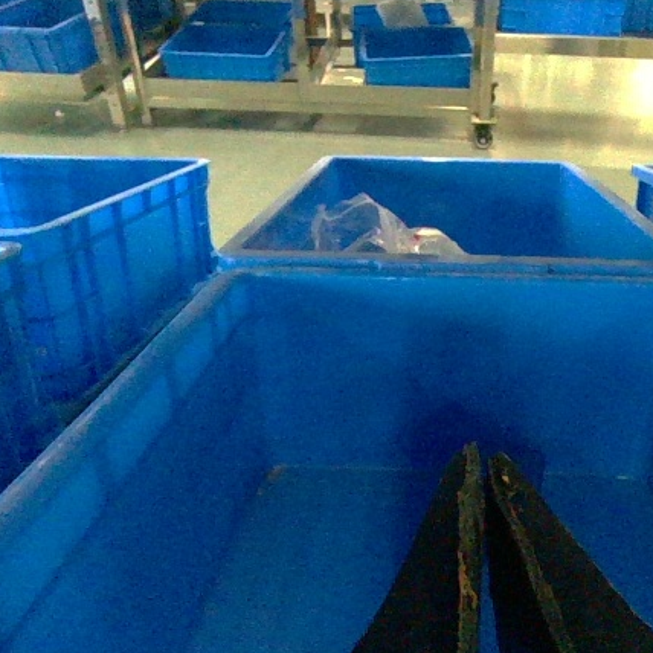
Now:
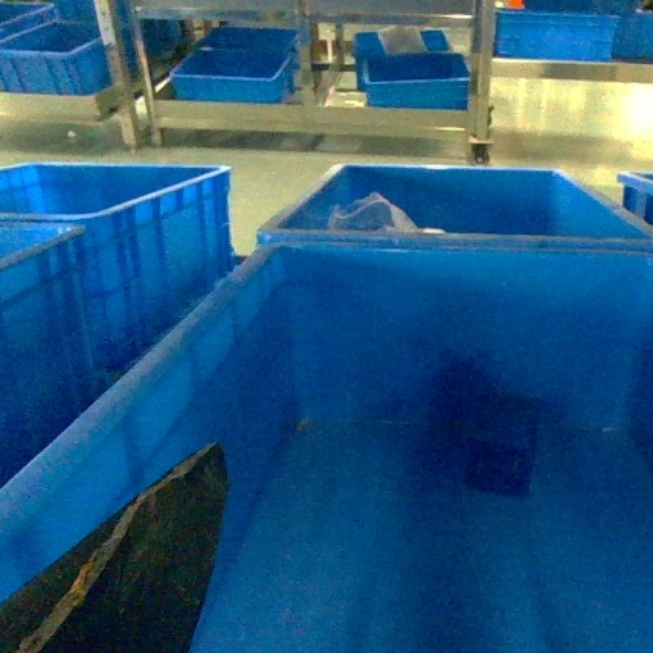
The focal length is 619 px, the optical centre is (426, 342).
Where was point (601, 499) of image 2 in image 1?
[615, 574]
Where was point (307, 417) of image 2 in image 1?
[279, 463]
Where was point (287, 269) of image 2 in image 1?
[250, 301]
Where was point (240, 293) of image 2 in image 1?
[181, 346]
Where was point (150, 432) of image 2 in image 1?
[26, 580]
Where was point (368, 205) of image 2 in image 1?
[355, 206]
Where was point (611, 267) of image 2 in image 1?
[628, 298]
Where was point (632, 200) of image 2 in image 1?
[647, 199]
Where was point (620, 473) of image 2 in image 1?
[636, 538]
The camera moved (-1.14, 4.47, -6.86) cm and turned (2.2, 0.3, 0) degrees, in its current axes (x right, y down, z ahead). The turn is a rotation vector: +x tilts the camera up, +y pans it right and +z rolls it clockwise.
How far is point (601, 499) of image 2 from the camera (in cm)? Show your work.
Same point in image 1: (615, 574)
Lens distortion: small
Corrected for the turn = (615, 574) rotated by (-2.2, -0.3, 0) degrees = (614, 601)
Shift in y = 601 - 499 = 102 px
Pixels from centre = 601 - 342 = 259 px
Depth = (focal length * move down - pixels from centre * move ahead) / shift = (619 * 4.47 - 259 * (-6.86)) / 102 = (2766.93 - (-1776.74)) / 102 = 4543.67 / 102 = 44.5 cm
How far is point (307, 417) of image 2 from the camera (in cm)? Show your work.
Same point in image 1: (279, 463)
Lens distortion: small
Corrected for the turn = (279, 463) rotated by (-2.2, -0.3, 0) degrees = (274, 488)
Shift in y = 488 - 417 = 71 px
Pixels from centre = 488 - 342 = 146 px
Depth = (focal length * move down - pixels from centre * move ahead) / shift = (619 * 4.47 - 146 * (-6.86)) / 71 = (2766.93 - (-1001.56)) / 71 = 3768.49 / 71 = 53.1 cm
